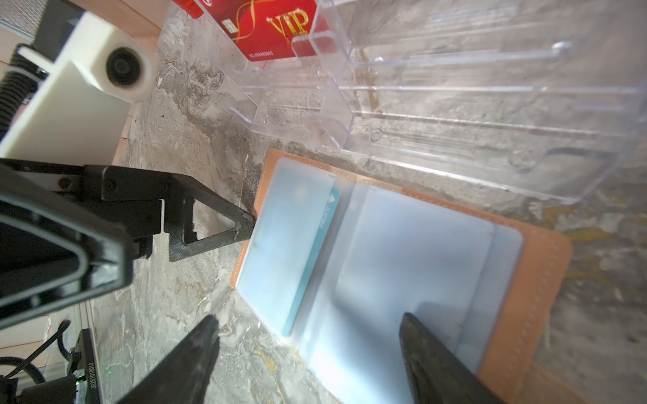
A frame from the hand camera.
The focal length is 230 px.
(1) How far apart sideways are the gripper tips and the red VIP card, and in what direction? (Unit: m) A rough figure will do.
Solution: 0.03 m left, more or less.
(2) How far must I push the gripper forward so the fingertips line up with the red VIP card? (Unit: m) A rough figure will do.
Solution: The red VIP card is 0.10 m ahead.
